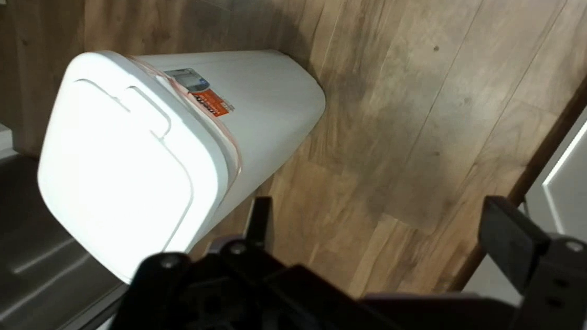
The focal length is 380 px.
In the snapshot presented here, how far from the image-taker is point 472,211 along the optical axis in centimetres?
99.6

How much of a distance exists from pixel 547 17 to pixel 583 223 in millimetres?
444

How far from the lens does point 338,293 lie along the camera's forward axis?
8.9 cm

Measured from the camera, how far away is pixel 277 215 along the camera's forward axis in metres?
1.288

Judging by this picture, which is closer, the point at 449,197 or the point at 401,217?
the point at 449,197

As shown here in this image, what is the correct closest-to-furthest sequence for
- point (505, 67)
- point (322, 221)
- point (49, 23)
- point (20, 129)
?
1. point (505, 67)
2. point (322, 221)
3. point (49, 23)
4. point (20, 129)

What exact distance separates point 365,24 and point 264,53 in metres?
0.258

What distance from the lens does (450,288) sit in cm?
110.5

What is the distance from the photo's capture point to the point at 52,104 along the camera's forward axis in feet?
5.259

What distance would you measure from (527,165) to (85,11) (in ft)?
4.741

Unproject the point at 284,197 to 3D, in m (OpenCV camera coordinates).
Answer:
(-0.029, 0.106, 1.249)

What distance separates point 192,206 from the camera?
601 mm

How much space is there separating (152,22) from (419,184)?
950mm

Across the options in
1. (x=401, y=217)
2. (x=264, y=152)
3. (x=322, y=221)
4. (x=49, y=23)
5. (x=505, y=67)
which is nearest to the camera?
(x=264, y=152)

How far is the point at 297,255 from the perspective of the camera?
1.318 meters

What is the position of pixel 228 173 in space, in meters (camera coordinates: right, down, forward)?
(-0.101, 0.014, 0.606)

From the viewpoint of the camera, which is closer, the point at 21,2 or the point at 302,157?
the point at 302,157

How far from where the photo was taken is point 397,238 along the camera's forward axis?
3.686 ft

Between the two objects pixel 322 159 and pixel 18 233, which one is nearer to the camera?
pixel 322 159

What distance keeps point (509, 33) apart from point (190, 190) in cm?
74.0

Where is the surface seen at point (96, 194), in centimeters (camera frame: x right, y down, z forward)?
(-34.2, 5.1, 68.0)

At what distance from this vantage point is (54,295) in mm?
1348

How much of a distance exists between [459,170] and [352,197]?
310 mm
